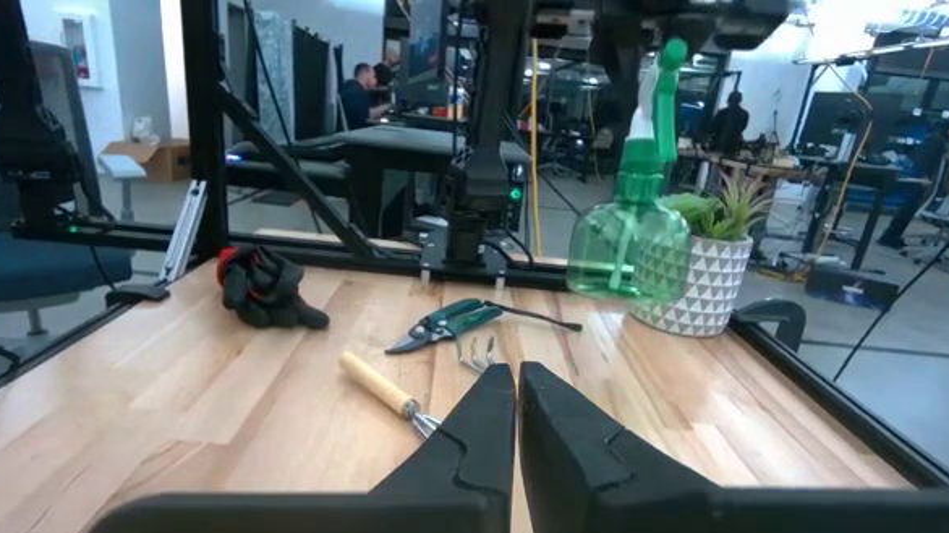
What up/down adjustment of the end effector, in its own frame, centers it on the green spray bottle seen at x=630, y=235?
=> down: 28 mm
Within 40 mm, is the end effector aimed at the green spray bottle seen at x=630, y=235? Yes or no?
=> no
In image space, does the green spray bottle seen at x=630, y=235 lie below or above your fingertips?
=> above
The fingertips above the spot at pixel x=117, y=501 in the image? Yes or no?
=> yes
